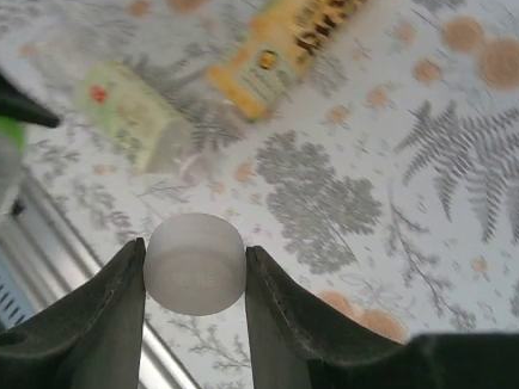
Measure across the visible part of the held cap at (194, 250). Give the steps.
Physical span ≈ 3.1 cm
Opposite edges: (194, 212), (194, 315)
Apparent span = 315 − 212 = 103 px
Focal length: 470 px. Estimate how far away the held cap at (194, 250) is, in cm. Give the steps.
Depth = focal length × physical span ÷ apparent span = 470 × 3.1 ÷ 103 = 14.1 cm
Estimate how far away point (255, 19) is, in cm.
38.5
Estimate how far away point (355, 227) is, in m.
0.393
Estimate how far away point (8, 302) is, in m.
0.509
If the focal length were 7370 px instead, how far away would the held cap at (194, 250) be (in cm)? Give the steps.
Depth = focal length × physical span ÷ apparent span = 7370 × 3.1 ÷ 103 = 221.8 cm
